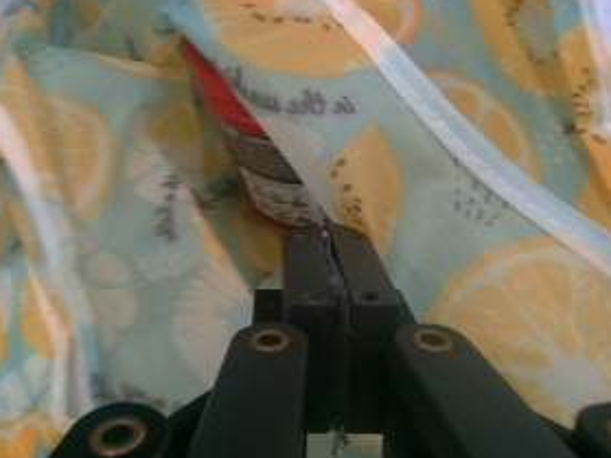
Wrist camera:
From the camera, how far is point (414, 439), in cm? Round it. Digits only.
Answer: 7
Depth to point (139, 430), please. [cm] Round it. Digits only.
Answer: 5
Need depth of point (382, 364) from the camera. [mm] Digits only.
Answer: 76
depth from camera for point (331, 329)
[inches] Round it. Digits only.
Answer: 3
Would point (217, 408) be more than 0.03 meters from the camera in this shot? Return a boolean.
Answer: true
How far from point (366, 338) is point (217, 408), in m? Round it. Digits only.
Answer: 0.03
